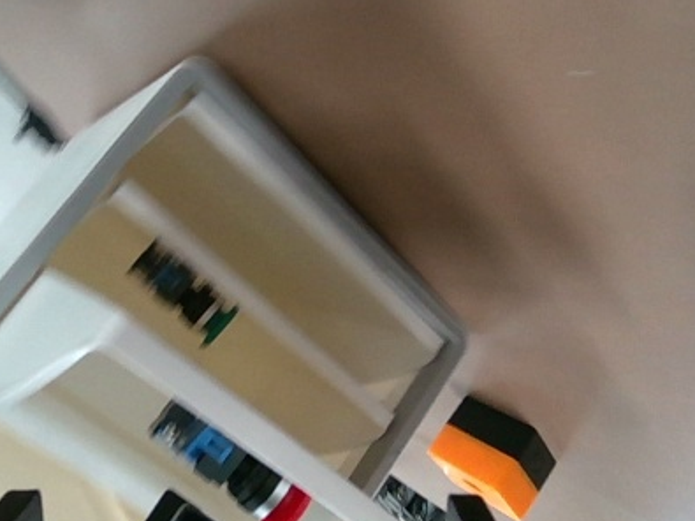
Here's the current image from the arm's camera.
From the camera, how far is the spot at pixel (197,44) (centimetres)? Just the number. 39.3
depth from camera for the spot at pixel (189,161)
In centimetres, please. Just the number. 43.5
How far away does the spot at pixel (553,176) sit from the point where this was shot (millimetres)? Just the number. 290
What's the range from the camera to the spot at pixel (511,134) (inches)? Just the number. 11.2
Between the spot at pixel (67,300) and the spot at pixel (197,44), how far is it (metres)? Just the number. 0.190
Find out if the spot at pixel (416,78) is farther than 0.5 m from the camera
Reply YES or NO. NO
